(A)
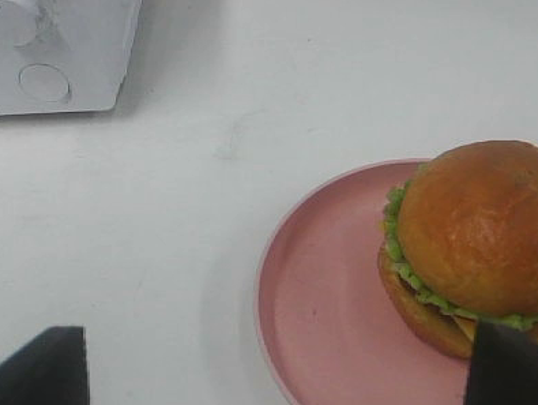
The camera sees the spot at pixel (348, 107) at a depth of 53.6 cm.
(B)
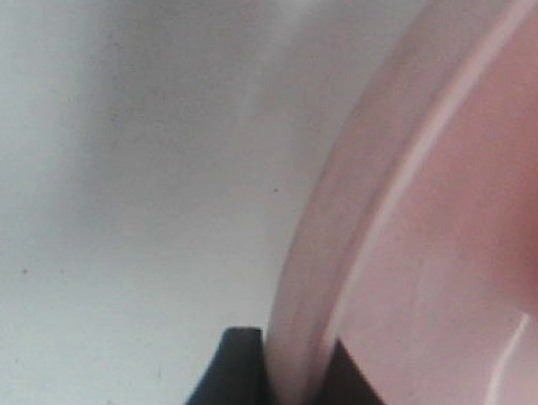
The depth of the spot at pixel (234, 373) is 9.7 cm.
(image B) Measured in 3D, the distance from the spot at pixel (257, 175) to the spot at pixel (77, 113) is 5.3 cm.
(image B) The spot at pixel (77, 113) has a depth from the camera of 16.9 cm.
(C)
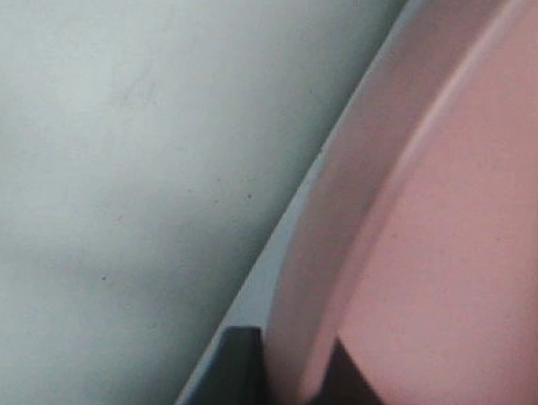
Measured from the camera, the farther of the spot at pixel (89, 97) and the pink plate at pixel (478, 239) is the spot at pixel (89, 97).
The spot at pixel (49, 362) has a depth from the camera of 20.6 cm.
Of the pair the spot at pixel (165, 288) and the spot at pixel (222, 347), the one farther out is the spot at pixel (165, 288).
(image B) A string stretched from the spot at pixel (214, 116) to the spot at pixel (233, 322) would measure 6.4 cm.
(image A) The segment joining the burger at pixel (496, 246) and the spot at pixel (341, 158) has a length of 19.5 cm.
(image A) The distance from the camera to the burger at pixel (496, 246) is 31.9 cm.
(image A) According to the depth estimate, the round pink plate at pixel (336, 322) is 40.7 cm from the camera.
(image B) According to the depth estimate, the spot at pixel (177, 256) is 19.2 cm from the camera.
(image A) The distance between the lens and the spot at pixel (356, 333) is 40.1 cm.
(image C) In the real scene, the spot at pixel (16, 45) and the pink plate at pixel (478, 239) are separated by 12.3 cm, point to point.
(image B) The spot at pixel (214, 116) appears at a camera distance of 18.4 cm.
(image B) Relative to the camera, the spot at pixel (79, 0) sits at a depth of 16.1 cm.
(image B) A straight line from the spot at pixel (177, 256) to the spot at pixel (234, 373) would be 9.8 cm long.
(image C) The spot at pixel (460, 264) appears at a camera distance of 11.7 cm.
